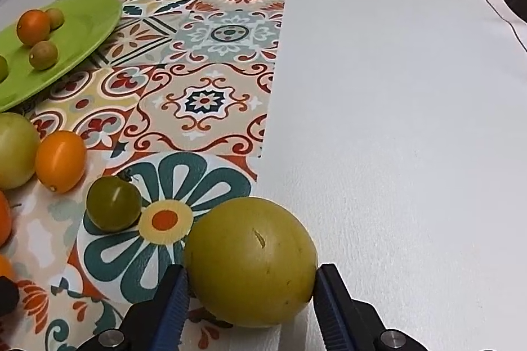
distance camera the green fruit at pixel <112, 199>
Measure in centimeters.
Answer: roughly 15.5 cm
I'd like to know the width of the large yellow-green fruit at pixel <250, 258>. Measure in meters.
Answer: roughly 0.042 m
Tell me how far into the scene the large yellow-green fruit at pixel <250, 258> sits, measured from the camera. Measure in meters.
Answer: roughly 0.102 m
